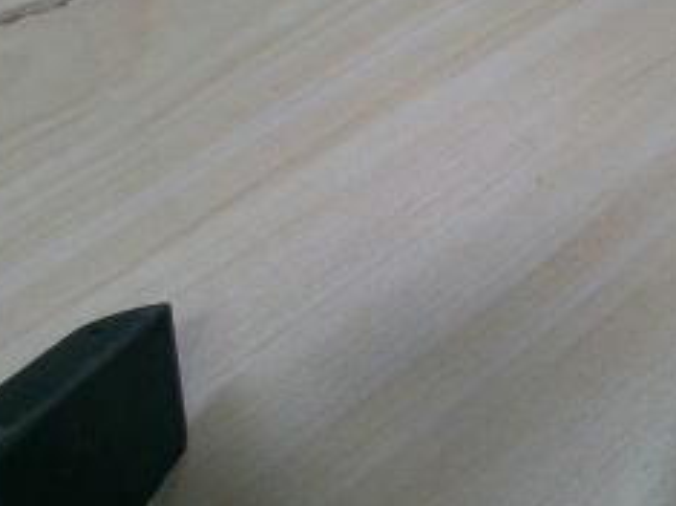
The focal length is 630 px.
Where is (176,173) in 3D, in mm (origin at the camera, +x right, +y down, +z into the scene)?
(-31, -15, 130)

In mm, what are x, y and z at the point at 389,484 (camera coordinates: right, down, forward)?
(8, 36, 95)

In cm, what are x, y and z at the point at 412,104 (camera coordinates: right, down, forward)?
(1.6, -3.1, 13.2)

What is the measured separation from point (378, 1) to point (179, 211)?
0.225ft

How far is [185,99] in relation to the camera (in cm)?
14.0

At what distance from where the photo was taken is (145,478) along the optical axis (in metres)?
0.079

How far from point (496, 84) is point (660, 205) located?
0.141 feet

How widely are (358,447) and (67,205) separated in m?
0.074

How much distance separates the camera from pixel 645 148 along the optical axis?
0.391 ft

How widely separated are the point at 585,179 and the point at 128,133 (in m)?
0.093

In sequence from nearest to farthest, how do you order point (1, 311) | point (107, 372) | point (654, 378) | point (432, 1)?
1. point (107, 372)
2. point (654, 378)
3. point (1, 311)
4. point (432, 1)

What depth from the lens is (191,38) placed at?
0.149 metres

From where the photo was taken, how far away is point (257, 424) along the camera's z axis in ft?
0.337

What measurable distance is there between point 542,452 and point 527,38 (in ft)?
0.300

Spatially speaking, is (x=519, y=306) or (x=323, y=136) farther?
(x=323, y=136)

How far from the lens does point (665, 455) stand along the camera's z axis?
0.090 metres

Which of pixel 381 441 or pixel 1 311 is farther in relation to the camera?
pixel 1 311

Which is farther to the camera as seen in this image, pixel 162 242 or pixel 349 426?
pixel 162 242

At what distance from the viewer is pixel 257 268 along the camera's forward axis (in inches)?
4.60

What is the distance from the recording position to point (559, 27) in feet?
0.454

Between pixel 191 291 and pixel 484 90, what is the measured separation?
0.072 meters

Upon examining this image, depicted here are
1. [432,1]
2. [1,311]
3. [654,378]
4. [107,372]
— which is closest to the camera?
[107,372]

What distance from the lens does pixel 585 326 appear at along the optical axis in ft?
0.337
